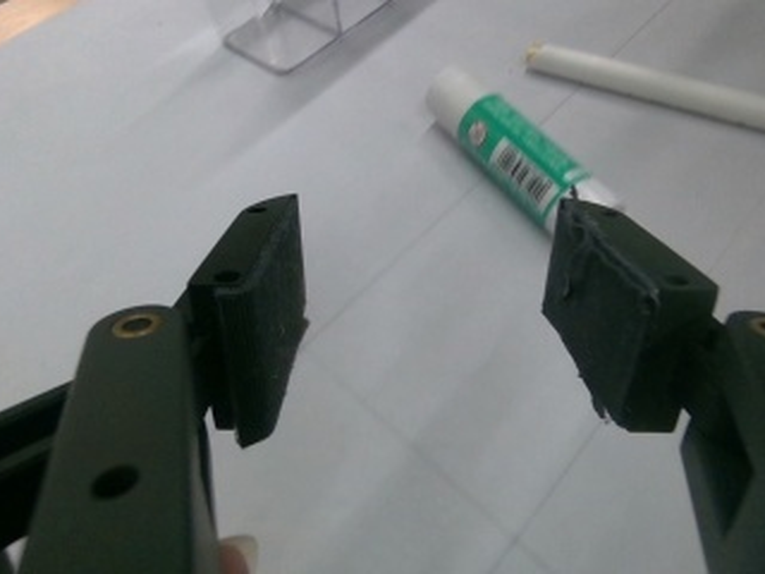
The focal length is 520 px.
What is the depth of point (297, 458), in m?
0.165
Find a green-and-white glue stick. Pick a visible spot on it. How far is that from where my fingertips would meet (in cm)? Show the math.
Where the fingertips would meet: at (414, 264), depth ≈ 10.8 cm
Green-and-white glue stick: at (539, 173), depth ≈ 18.8 cm
Forward = object depth - fingertip depth = 18.8 - 10.8 = 8.0 cm
Right of the fingertips ≈ 4.9 cm
Down from the fingertips ≈ -3.7 cm
Straight-line distance = √(forward² + right² + down²) = √(8.0² + 4.9² + (-3.7)²) = 10.1 cm
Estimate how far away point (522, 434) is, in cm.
16.3
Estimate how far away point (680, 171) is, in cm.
21.2
